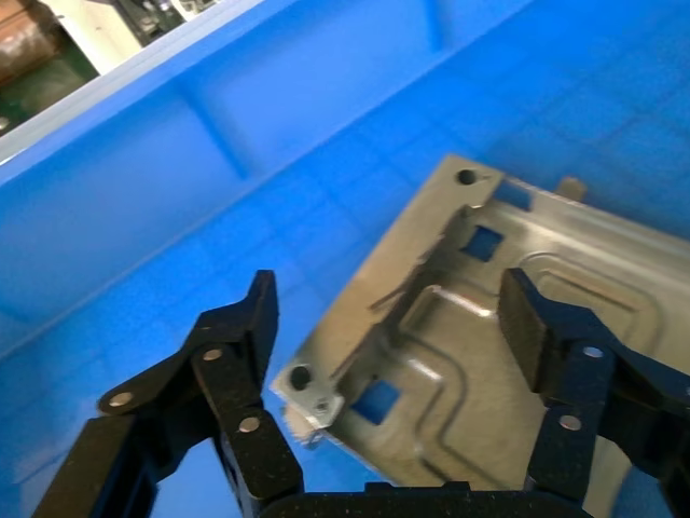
camera to pixel (10, 377) distance pls
Options: 27.9 cm | 13.7 cm | 6.7 cm | 3.3 cm
27.9 cm
Tell me how far it is between pixel (124, 301) and pixel (84, 340).
Options: 1.8 cm | 3.1 cm | 5.2 cm | 1.1 cm
3.1 cm
I'm wondering how far pixel (94, 353) is from pixel (10, 377).
Options: 13.3 cm | 3.9 cm | 8.9 cm | 5.9 cm
5.9 cm
Range to pixel (124, 301)?
Options: 28.1 cm | 40.6 cm | 58.5 cm
28.1 cm
depth of pixel (94, 353)
Options: 26.8 cm | 38.0 cm | 18.9 cm | 13.3 cm
26.8 cm
In this picture, how far from the camera is pixel (84, 340)?
Options: 27.5 cm | 59.6 cm
27.5 cm
